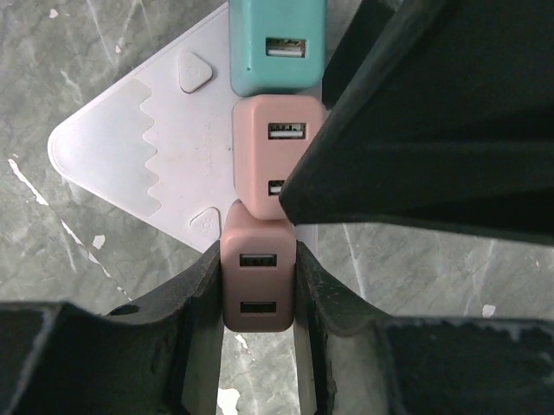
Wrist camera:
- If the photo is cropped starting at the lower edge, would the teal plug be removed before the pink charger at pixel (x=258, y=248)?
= no
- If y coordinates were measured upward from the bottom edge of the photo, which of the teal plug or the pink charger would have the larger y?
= the teal plug
